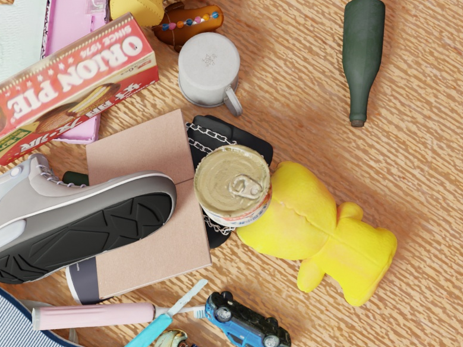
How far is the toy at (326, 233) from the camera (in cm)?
69.2
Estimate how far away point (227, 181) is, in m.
0.591
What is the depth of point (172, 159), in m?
0.659
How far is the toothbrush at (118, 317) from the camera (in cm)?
67.0
